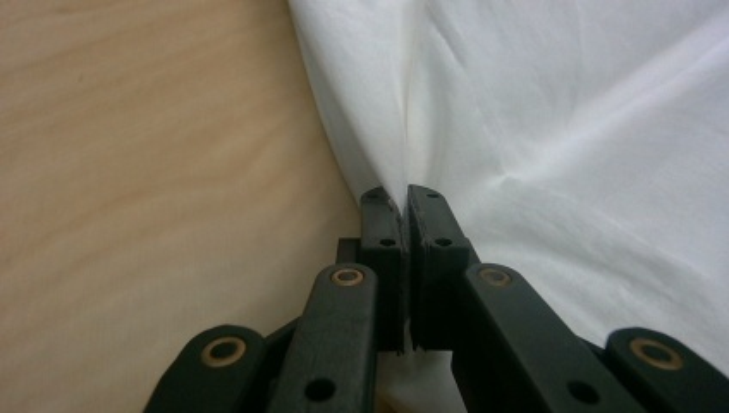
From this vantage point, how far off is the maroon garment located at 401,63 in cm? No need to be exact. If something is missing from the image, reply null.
null
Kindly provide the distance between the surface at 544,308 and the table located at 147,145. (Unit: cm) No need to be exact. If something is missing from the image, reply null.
13
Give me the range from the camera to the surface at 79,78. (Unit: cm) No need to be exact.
14
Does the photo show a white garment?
yes
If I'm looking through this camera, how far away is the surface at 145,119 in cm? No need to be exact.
13
